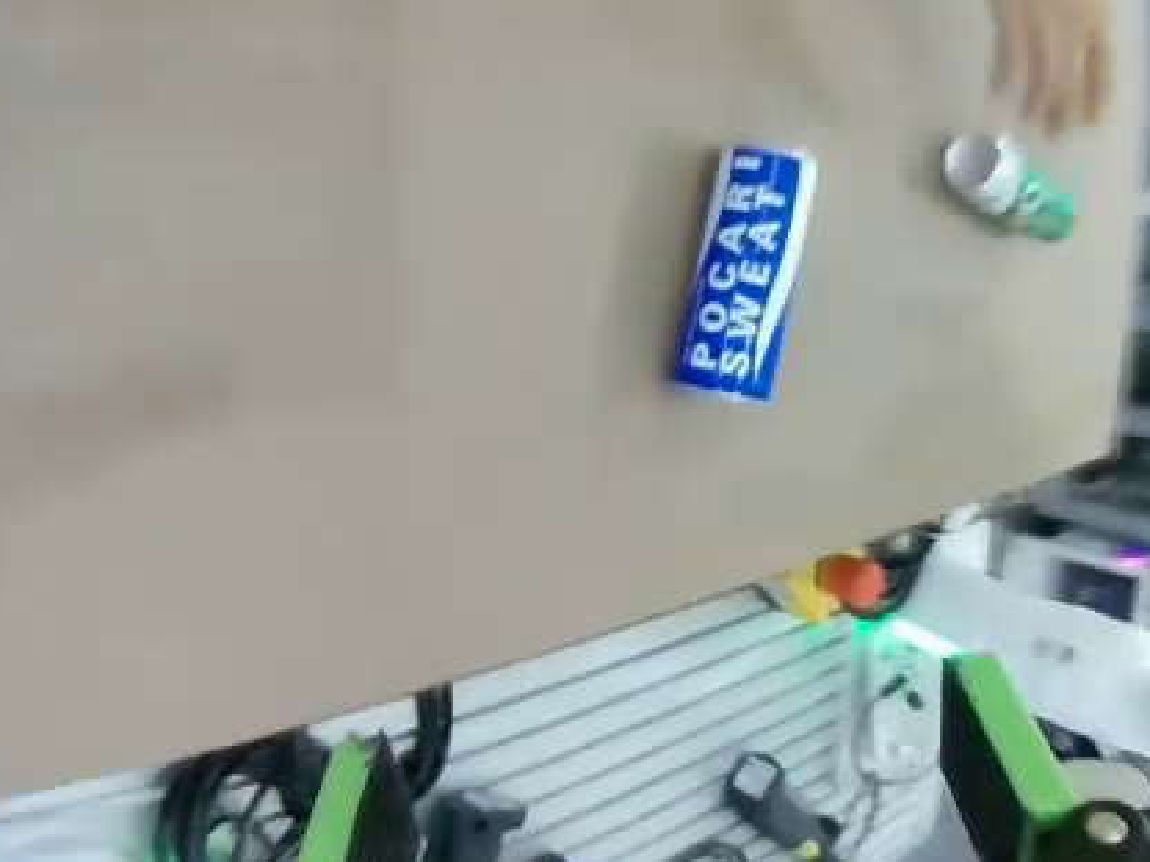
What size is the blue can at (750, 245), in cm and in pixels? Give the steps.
Real span ≈ 13.0 cm
Endpoints: (718, 397), (770, 151)
Span in the image = √((770 − 718)² + (397 − 151)²) = 251 px
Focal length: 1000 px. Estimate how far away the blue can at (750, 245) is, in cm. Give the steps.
Distance from the camera = focal length × real span / span in the image = 1000 × 13.0 / 251 = 51.8 cm
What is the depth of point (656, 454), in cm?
54.4
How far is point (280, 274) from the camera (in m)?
0.381
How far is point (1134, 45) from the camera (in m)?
0.888
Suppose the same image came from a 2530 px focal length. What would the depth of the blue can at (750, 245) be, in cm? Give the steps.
Distance from the camera = focal length × real span / span in the image = 2530 × 13.0 / 251 = 131.0 cm
